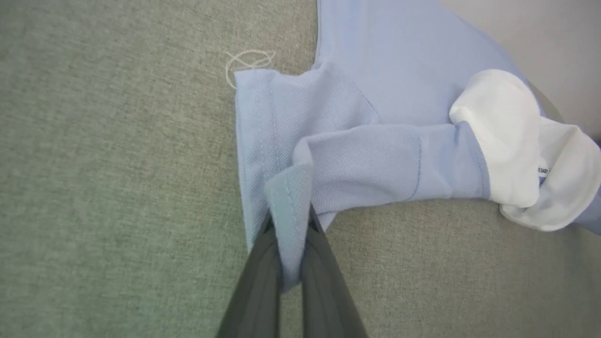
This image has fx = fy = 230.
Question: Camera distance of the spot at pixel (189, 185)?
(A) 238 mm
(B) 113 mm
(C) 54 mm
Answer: B

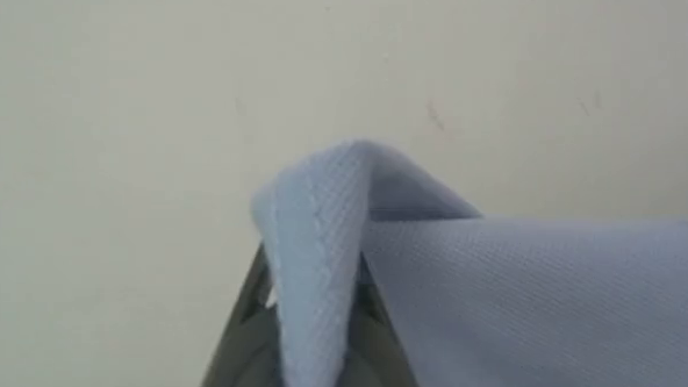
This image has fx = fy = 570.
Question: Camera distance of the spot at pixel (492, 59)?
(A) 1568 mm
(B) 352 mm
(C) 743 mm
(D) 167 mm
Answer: B

